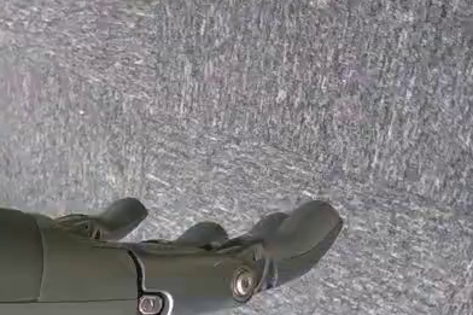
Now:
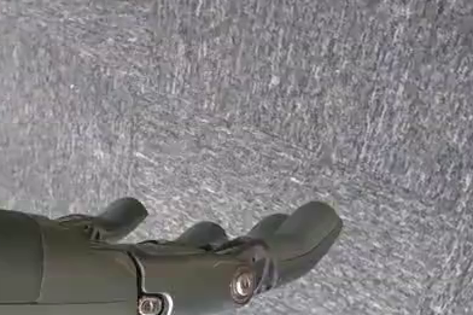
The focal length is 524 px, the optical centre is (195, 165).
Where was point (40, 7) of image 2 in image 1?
[48, 37]
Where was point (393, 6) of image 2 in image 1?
[396, 13]
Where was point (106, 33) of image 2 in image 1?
[113, 57]
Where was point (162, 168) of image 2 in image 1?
[174, 189]
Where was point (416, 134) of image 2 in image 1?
[428, 139]
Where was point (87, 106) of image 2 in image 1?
[97, 131]
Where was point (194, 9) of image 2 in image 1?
[199, 28]
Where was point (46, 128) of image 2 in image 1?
[57, 156]
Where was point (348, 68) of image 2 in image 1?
[354, 77]
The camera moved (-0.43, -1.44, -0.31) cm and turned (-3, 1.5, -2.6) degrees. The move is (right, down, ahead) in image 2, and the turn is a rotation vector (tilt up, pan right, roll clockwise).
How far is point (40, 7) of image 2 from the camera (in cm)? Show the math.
Same point in image 1: (48, 37)
Lens distortion: small
Corrected for the turn = (48, 37) rotated by (3, -1.5, 2.6) degrees = (38, -1)
Parallax in y = -1 - 7 = -8 px, too small to triangulate
Depth ≈ 102.3 cm
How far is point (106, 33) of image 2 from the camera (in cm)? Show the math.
Same point in image 1: (113, 57)
Lens distortion: small
Corrected for the turn = (113, 57) rotated by (3, -1.5, 2.6) degrees = (103, 24)
Parallax in y = 24 - 33 = -9 px, too small to triangulate
Depth ≈ 93.1 cm
